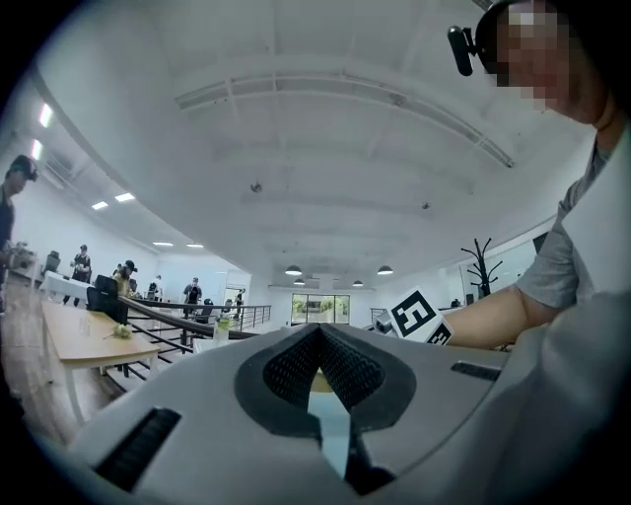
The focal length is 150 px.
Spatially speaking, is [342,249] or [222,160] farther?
[342,249]

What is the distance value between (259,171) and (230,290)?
4446 mm

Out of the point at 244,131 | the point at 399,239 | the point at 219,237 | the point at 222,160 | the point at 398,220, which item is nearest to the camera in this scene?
the point at 244,131

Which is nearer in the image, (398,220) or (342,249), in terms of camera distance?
(398,220)

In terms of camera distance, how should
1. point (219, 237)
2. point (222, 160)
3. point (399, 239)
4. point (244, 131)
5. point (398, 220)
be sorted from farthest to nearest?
1. point (399, 239)
2. point (398, 220)
3. point (219, 237)
4. point (222, 160)
5. point (244, 131)

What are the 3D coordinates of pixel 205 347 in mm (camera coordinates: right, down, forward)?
(-513, 446, 518)

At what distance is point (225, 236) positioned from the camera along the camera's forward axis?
319.8 cm

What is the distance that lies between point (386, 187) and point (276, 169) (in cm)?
233.1

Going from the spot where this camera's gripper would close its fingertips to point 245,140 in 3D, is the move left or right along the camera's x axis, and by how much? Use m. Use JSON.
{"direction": "left", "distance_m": 1.211}

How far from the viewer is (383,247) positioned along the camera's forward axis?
5.206 meters

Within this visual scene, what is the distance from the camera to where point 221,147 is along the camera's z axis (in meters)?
2.051

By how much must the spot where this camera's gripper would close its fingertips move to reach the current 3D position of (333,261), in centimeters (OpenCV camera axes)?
(70.2, 42.0, 623.7)

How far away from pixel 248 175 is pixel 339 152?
5.916 feet

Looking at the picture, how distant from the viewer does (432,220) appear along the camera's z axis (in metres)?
3.760

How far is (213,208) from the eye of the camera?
8.354 feet

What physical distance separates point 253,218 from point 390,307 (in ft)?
13.891

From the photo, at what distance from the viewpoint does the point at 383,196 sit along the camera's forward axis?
10.505 ft

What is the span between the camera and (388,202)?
3359 millimetres

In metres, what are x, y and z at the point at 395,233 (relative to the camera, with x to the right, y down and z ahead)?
(2.541, -0.571, 4.478)

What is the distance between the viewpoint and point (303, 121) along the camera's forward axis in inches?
71.09

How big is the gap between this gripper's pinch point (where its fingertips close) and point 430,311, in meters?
0.146

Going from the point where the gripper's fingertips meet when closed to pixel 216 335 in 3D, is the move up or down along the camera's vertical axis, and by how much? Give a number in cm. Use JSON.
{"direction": "down", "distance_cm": 32.6}

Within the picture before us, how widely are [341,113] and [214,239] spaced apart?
3279 millimetres

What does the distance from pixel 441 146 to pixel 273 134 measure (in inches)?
111.79

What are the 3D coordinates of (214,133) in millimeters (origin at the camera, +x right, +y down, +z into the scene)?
(-1692, -1935, 1782)

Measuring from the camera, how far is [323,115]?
1.715 m

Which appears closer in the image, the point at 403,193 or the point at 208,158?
the point at 208,158
